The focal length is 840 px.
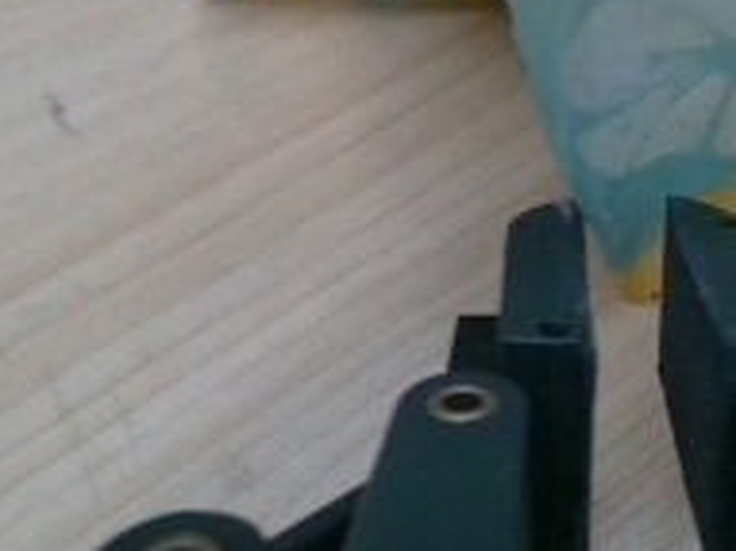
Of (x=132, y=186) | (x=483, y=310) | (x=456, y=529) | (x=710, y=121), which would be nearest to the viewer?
(x=456, y=529)

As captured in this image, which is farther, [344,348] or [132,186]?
[132,186]

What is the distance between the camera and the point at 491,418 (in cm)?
7.0

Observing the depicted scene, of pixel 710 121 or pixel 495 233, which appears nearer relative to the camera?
pixel 710 121

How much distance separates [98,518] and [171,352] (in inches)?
1.21

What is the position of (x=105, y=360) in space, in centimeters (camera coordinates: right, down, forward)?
(-4.7, 1.5, 16.9)

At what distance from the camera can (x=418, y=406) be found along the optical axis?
73 millimetres

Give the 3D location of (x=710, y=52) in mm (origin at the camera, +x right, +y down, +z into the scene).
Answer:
(49, -32, 111)

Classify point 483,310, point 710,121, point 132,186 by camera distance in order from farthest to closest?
point 132,186 → point 483,310 → point 710,121

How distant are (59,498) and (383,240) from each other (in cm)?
7.2

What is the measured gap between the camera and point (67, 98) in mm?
207

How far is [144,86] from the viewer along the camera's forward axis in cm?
20.5

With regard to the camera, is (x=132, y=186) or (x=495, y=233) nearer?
(x=495, y=233)

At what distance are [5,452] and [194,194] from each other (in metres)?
0.059

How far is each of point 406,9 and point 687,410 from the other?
0.464 ft

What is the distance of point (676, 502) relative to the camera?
132 mm

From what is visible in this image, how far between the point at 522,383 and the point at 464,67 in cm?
12.5

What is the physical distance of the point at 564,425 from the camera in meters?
0.078

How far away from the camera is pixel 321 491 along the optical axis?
0.482 feet

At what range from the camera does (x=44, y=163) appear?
198 mm

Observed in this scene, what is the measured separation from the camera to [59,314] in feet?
0.581

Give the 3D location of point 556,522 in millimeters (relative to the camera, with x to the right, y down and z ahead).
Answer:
(18, 24, 80)
